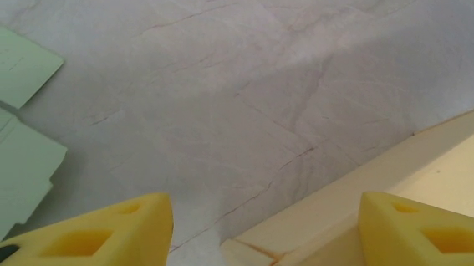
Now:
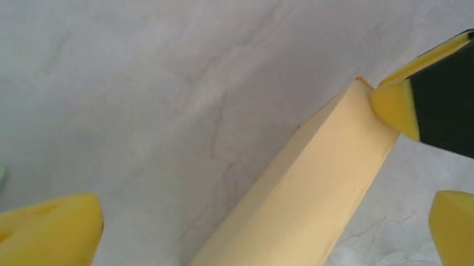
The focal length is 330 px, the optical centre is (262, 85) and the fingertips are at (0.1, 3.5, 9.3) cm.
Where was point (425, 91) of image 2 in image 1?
out of view
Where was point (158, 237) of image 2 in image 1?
[203, 201]
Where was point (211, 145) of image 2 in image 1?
[295, 116]
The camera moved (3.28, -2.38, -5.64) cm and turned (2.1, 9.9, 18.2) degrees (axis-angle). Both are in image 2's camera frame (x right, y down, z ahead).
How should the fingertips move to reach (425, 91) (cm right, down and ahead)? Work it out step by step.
Match in image 1: out of view, so can't triangulate
Estimated depth ≈ 16.5 cm
Right of the camera = (x - centre x) × depth / focal length = (425 - 262) × 16.5 / 330 = 8.2 cm
Down from the camera = (y - centre y) × depth / focal length = (91 - 85) × 16.5 / 330 = 0.3 cm
From the fingertips = (right, down, depth) - fingertips = (8.2, 0.3, 16.5) - (0.1, 3.5, 9.3) = (8.1, -3.2, 7.2) cm
Would closing now pinch that exact spot? no
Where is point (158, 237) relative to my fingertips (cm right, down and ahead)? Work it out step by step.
Match in image 1: (203, 201)
Lens distortion: small
Corrected for the turn = (203, 201) rotated by (-2.1, -9.9, -18.2) degrees = (186, 242)
Disparity in x = 186 - 158 = 28 px
Pixels from centre = 186 - 262 = -76 px
Depth = (focal length × move right - pixels from centre × move ahead) / disparity = (330 × 3.28 - (-76) × (-5.64)) / 28 = (1082.4 - 428.64) / 28 = 653.76 / 28 = 23.3 cm
Right of the camera = (x - centre x) × depth / focal length = (158 - 262) × 23.3 / 330 = -7.3 cm
Down from the camera = (y - centre y) × depth / focal length = (237 - 85) × 23.3 / 330 = 10.7 cm
From the fingertips = (right, down, depth) - fingertips = (-7.3, 10.7, 23.3) - (0.1, 3.5, 9.3) = (-7.4, 7.2, 14.0) cm
Would closing now pinch that exact spot? no
